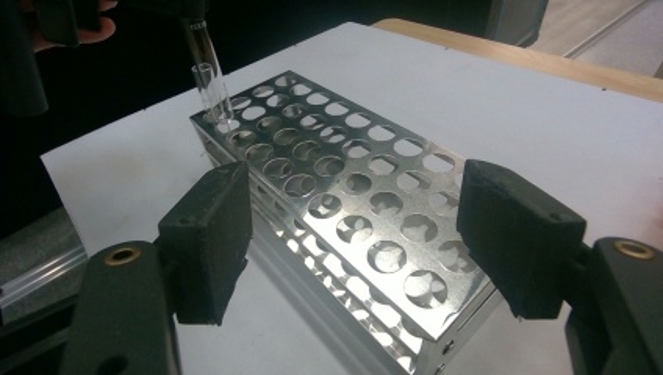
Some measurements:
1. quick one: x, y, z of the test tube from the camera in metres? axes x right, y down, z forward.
[-0.086, -0.078, 0.237]
